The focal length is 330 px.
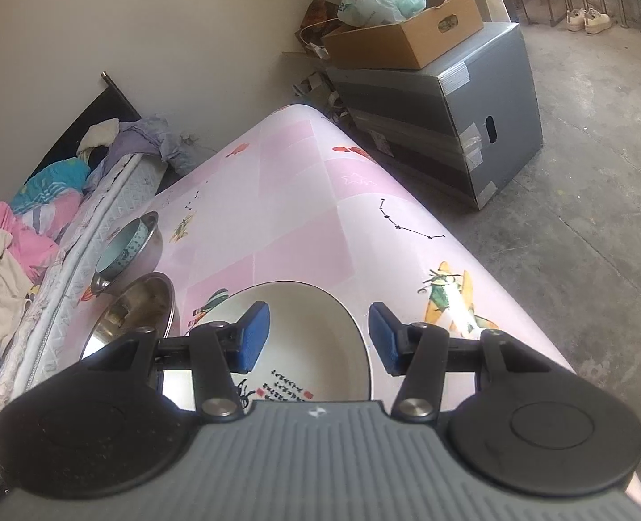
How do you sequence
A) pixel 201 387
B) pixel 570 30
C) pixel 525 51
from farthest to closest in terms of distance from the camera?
1. pixel 570 30
2. pixel 525 51
3. pixel 201 387

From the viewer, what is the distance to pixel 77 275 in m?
0.872

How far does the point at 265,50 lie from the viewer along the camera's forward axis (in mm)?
1612

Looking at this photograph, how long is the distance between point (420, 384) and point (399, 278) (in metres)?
0.169

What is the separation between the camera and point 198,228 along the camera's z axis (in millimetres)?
469

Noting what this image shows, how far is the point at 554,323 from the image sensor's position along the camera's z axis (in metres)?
0.551

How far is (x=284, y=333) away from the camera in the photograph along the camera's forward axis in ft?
0.752

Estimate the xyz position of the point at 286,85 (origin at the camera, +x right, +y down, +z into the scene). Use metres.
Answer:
(-0.200, -1.023, 1.763)

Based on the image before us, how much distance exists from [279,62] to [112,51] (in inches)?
41.03

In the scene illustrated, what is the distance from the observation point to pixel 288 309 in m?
0.230

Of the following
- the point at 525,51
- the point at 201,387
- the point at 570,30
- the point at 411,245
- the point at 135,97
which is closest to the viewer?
the point at 201,387

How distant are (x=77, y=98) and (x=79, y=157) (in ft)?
1.347

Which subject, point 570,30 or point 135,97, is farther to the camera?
point 135,97

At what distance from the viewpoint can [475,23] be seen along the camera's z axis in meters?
0.622

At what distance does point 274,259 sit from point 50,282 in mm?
887

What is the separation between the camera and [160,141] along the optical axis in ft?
5.061

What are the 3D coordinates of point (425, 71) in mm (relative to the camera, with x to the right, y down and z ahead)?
(232, -406, 614)

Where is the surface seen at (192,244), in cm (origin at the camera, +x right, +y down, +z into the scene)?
(-17.9, -2.0, 44.5)

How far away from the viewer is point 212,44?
1530mm

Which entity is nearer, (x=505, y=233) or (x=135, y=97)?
(x=505, y=233)

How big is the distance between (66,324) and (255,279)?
2.692 feet

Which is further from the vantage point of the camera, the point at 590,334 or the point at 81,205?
the point at 81,205

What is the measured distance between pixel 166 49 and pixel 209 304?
6.103 ft
